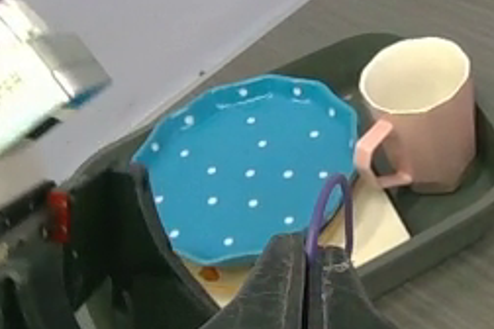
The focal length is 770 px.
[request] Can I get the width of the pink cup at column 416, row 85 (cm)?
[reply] 7.8 cm
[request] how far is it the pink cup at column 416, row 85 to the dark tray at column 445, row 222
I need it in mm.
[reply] 116 mm
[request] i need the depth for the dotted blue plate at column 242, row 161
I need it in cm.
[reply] 63.1 cm
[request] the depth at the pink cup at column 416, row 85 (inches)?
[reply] 23.3 in
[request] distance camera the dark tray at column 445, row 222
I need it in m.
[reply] 0.537 m
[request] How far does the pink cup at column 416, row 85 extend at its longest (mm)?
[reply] 119 mm
